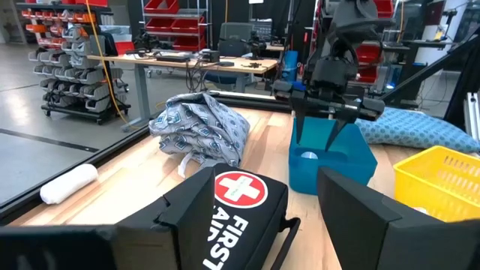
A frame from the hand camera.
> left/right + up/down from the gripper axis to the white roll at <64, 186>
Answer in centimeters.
The gripper should go 26.8 centimeters left and 13.0 centimeters down.
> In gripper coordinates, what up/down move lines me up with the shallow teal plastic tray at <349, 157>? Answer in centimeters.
Move the gripper 14.8 centimeters down.
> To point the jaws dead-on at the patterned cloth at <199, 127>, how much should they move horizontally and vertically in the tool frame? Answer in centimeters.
Move 8.8 centimeters left and 7.5 centimeters down.
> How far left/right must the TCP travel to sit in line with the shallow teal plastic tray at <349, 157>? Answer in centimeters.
Close to 20.1 centimeters right.
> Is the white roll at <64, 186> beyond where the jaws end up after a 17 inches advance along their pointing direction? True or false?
False
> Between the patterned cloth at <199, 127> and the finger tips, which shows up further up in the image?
The patterned cloth at <199, 127> is further up in the image.
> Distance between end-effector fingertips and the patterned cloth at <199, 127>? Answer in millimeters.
I estimate 336 millimeters.
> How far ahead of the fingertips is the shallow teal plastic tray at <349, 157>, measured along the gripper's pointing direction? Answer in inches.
About 13.5 inches.
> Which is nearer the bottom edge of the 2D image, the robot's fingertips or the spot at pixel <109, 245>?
The spot at pixel <109, 245> is nearer the bottom of the 2D image than the robot's fingertips.
